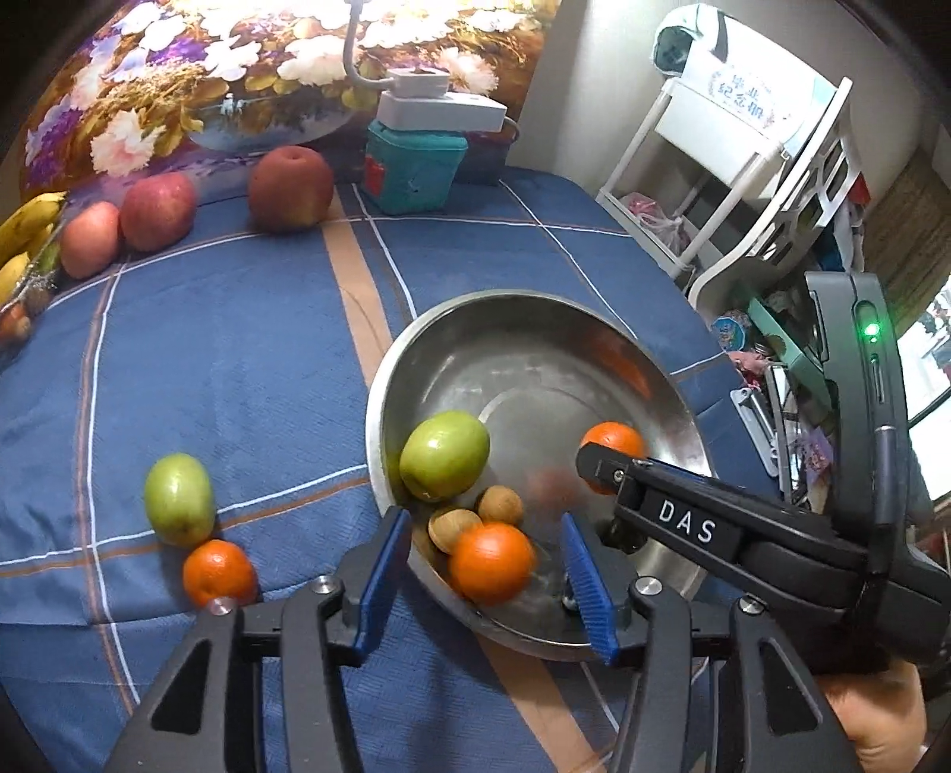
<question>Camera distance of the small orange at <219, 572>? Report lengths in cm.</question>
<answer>11.0</answer>
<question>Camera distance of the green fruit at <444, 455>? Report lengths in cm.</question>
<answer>16.4</answer>
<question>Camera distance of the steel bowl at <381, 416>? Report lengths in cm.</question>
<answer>16.5</answer>
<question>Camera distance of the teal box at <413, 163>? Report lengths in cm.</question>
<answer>25.6</answer>
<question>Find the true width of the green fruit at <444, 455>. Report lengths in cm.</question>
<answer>4.9</answer>
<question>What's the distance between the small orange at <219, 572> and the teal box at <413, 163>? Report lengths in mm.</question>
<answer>322</answer>
